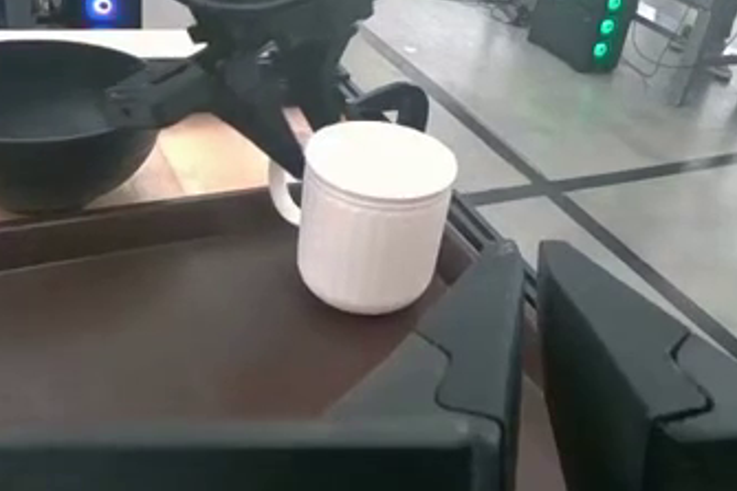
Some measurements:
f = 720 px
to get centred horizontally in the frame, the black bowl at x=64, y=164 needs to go right.
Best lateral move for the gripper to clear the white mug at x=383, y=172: right.
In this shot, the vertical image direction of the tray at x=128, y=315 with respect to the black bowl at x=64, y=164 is down.
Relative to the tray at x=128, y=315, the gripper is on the right.
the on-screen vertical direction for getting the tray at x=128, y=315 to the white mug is up
